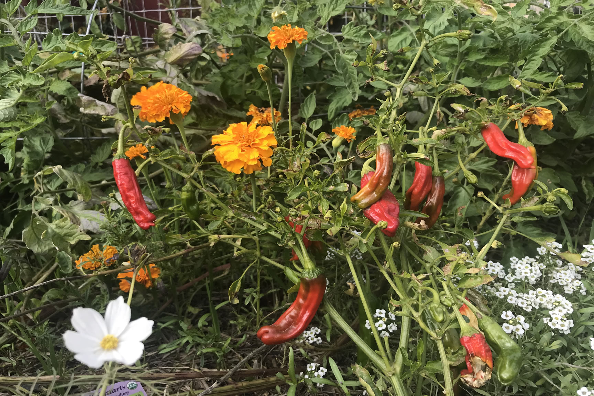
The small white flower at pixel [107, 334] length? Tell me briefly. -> Roughly 7.0 centimeters at its longest.
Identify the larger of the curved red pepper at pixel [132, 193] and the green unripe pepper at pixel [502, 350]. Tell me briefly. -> The curved red pepper is the bigger object.
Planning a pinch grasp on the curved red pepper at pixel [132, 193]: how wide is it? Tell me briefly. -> 2.2 centimeters wide.
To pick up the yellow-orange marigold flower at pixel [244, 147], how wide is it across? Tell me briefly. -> Roughly 6.7 centimeters.
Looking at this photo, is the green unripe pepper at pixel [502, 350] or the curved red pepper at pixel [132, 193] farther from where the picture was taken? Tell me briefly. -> Farther: the curved red pepper
